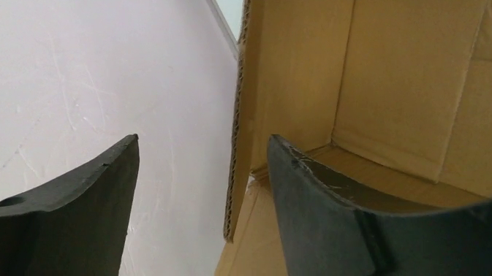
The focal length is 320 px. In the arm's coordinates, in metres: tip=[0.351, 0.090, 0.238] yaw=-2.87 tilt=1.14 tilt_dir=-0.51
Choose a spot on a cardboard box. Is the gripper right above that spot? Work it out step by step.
Cardboard box: at (377, 62)
Where the gripper would land: (414, 98)
Gap right in the image: about -0.033 m
Gap up in the image: about 0.029 m
Image right, in the arm's axes = (cos(yaw), sin(yaw)) = (cos(-2.87), sin(-2.87)) = (-0.963, -0.268)
Image up, in the arm's axes = (-sin(yaw), cos(yaw)) = (0.268, -0.963)
Move = gap right * image right + gap up * image up = -0.033 * (-0.963, -0.268) + 0.029 * (0.268, -0.963) = (0.040, -0.019) m
Goal = tip + move = (0.351, 0.090) + (0.040, -0.019) = (0.391, 0.071) m
Length of the move = sqrt(0.040^2 + (-0.019)^2) = 0.044 m
Lined up (within 0.02 m)? 0.044 >= 0.02, so no
